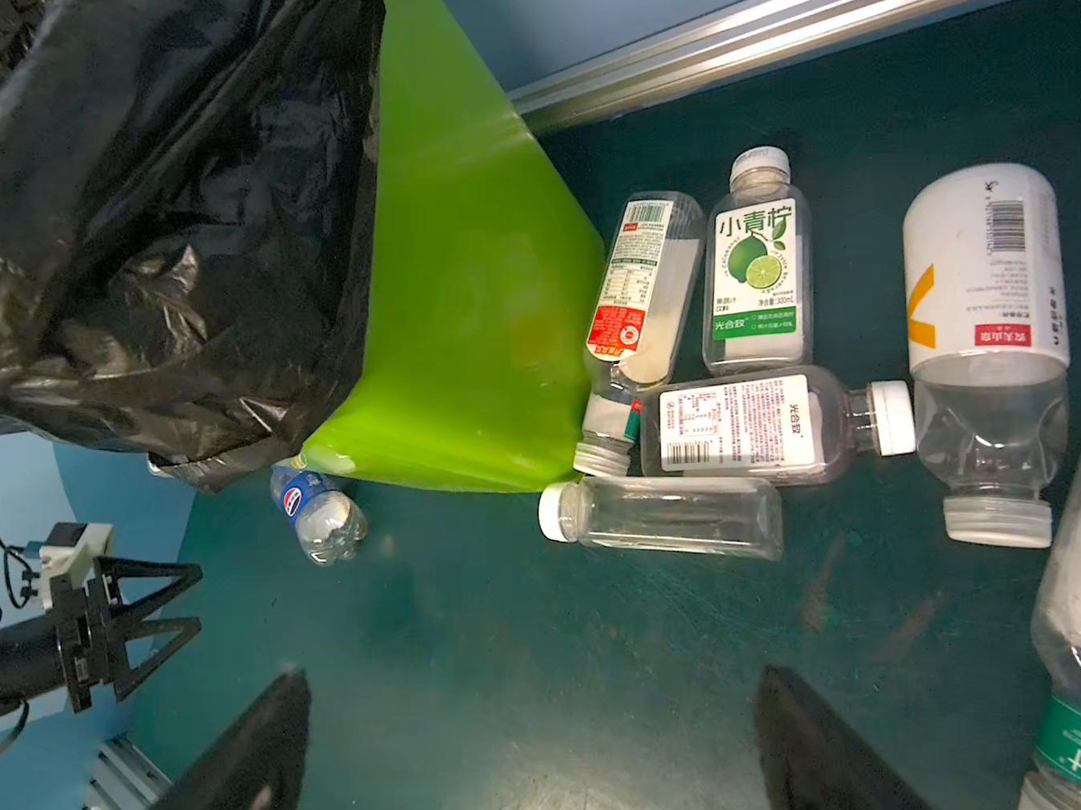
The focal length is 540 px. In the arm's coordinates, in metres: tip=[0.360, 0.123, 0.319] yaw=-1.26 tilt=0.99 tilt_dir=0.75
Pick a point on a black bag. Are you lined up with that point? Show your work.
Black bag: at (118, 201)
Where the gripper would land, going straight down: (784, 647)
Gap right in the image ~ -0.091 m
Gap up in the image ~ 0.109 m
Image right, in the arm's axes = (cos(yaw), sin(yaw)) = (cos(-1.26), sin(-1.26)) = (0.306, -0.952)
Image up, in the arm's axes = (-sin(yaw), cos(yaw)) = (0.952, 0.306)
Move = gap right * image right + gap up * image up = -0.091 * (0.306, -0.952) + 0.109 * (0.952, 0.306) = (0.076, 0.120) m
Goal = tip + move = (0.360, 0.123) + (0.076, 0.120) = (0.436, 0.243) m
Length of the move = sqrt(0.076**2 + 0.120**2) = 0.142 m
Lined up (within 0.02 m)? 0.142 >= 0.02, so no
